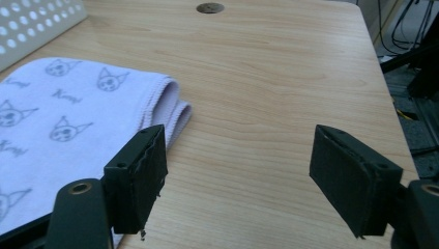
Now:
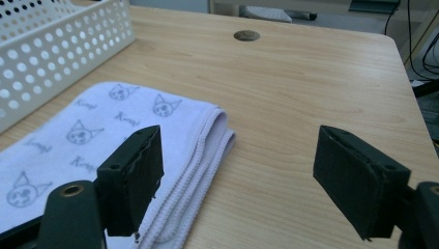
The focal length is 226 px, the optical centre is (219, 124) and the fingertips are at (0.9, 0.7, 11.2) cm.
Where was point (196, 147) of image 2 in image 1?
[142, 120]
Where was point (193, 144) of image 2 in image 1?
[139, 118]
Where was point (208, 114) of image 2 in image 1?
[157, 85]
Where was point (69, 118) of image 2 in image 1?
out of view
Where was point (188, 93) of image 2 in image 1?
[144, 69]
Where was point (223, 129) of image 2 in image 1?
[174, 100]
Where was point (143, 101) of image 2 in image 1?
[85, 75]
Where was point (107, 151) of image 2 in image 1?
[40, 133]
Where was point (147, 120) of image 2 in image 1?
[91, 97]
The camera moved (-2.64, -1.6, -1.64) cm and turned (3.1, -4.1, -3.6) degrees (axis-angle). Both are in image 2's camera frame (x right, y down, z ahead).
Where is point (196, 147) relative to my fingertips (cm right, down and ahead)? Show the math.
In image 1: (142, 120)
Lens distortion: small
Without the rotation = (142, 120) rotated by (-3.1, 4.1, 3.6) degrees = (160, 128)
Disparity in x = 160 − 196 = -36 px
Pixels from centre = 160 − 219 = -59 px
Depth = (focal length × move right − pixels from centre × move ahead) ÷ disparity = (226 × (-2.64) − (-59) × (-1.64)) ÷ (-36) = (-596.64 − 96.76) ÷ (-36) = -693.4 ÷ (-36) = 19.3 cm
Right of the camera = (x − centre x) × depth ÷ focal length = (196 − 219) × 19.3 ÷ 226 = -2.0 cm
Down from the camera = (y − centre y) × depth ÷ focal length = (147 − 124) × 19.3 ÷ 226 = 2.0 cm
Offset = (right, down, depth) − fingertips = (-2.0, 2.0, 19.3) − (0.9, 0.7, 11.2) = (-2.9, 1.3, 8.1) cm
Is that point where the fingertips would close? no
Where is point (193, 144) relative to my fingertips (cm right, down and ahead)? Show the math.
In image 1: (139, 118)
Lens distortion: small
Without the rotation = (139, 118) rotated by (-3.1, 4.1, 3.6) degrees = (157, 126)
Disparity in x = 157 − 193 = -36 px
Pixels from centre = 157 − 219 = -62 px
Depth = (focal length × move right − pixels from centre × move ahead) ÷ disparity = (226 × (-2.64) − (-62) × (-1.64)) ÷ (-36) = (-596.64 − 101.68) ÷ (-36) = -698.32 ÷ (-36) = 19.4 cm
Right of the camera = (x − centre x) × depth ÷ focal length = (193 − 219) × 19.4 ÷ 226 = -2.2 cm
Down from the camera = (y − centre y) × depth ÷ focal length = (144 − 124) × 19.4 ÷ 226 = 1.7 cm
Offset = (right, down, depth) − fingertips = (-2.2, 1.7, 19.4) − (0.9, 0.7, 11.2) = (-3.1, 1.0, 8.2) cm
Is that point where the fingertips would close? no
